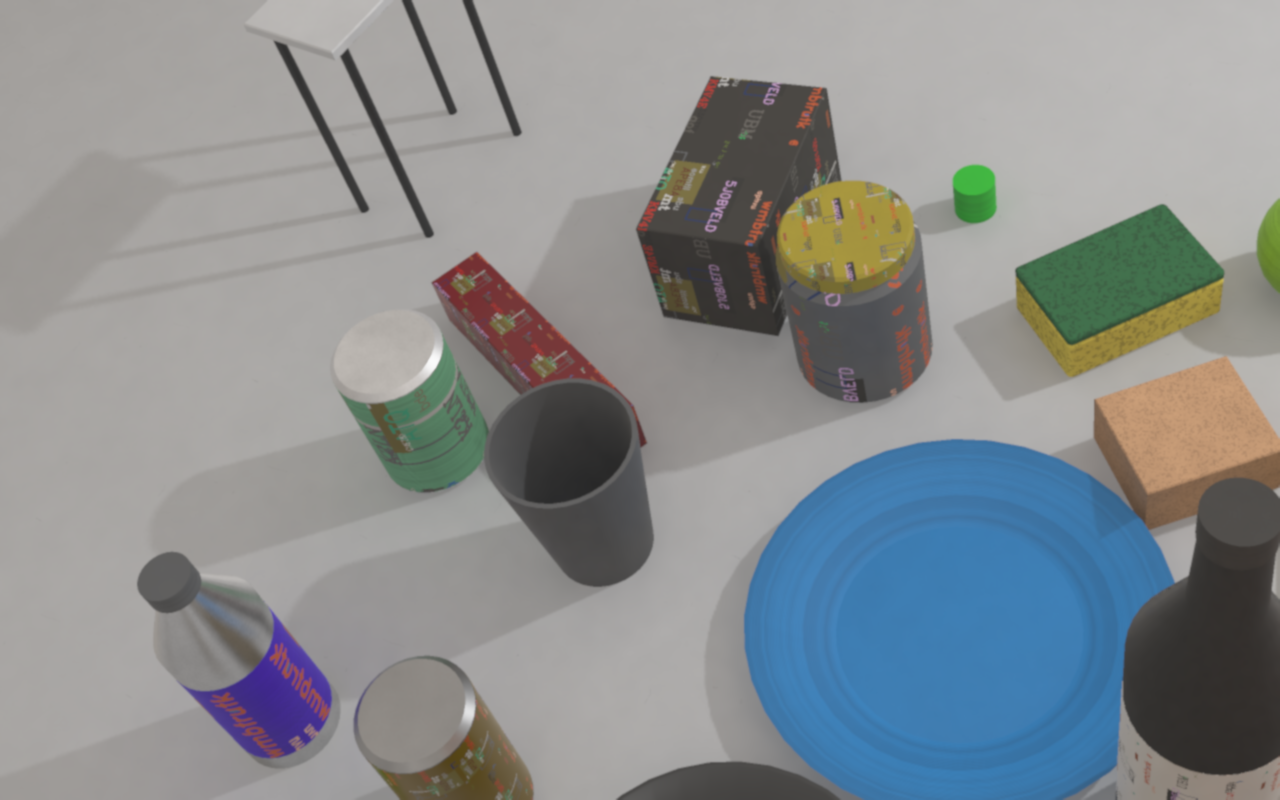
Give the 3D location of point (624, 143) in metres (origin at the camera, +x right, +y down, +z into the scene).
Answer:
(-0.012, -0.197, 1.209)

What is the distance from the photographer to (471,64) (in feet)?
4.283

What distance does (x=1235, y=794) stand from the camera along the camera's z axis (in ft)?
2.263

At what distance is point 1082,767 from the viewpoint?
82.3cm

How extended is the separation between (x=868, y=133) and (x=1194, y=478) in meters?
0.392

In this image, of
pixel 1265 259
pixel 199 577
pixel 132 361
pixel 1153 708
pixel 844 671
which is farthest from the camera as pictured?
pixel 132 361

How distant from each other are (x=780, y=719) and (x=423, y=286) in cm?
45.7

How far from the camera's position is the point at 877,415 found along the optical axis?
1008 millimetres

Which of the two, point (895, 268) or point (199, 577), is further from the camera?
point (895, 268)

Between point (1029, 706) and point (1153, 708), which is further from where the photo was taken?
point (1029, 706)

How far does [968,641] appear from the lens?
896mm

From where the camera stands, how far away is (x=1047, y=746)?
2.767ft

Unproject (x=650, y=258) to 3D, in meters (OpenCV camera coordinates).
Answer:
(0.007, -0.094, 1.044)

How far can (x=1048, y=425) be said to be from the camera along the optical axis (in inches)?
38.41

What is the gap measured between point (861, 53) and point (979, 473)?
410 mm

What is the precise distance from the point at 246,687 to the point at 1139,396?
0.539 meters

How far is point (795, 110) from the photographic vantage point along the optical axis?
1057 mm
